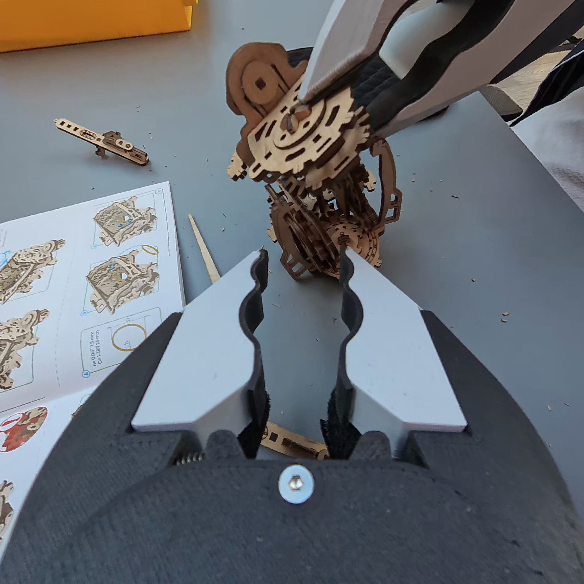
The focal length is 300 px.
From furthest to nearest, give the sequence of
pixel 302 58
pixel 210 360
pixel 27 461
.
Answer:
pixel 302 58 → pixel 27 461 → pixel 210 360

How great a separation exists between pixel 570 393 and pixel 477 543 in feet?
0.506

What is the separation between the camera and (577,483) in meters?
0.130

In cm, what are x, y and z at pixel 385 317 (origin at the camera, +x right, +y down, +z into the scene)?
(2.9, 0.7, 9.0)

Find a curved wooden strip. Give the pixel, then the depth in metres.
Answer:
(288,442), 0.142 metres

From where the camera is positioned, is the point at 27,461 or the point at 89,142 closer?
the point at 27,461

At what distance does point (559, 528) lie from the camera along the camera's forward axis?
4.8 cm

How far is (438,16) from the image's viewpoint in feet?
0.383

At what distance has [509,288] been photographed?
0.176 m

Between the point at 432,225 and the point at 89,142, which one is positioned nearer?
the point at 432,225

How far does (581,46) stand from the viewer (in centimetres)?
39.6

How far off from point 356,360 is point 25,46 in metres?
0.568

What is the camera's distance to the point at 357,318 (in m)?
0.096

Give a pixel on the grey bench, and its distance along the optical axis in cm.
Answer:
[488, 306], 17.2 cm

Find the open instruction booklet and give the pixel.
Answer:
[66, 287]

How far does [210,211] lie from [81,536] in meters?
0.206

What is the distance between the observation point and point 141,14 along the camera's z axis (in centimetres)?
35.9

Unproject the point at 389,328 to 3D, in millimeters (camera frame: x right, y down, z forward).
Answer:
(29, 10, 86)

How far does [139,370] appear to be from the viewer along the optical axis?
0.256 ft

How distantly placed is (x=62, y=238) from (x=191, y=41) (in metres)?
0.316

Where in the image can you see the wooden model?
(312, 168)

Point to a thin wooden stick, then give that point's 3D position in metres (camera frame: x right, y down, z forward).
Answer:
(202, 249), at (-0.060, -0.030, 0.206)
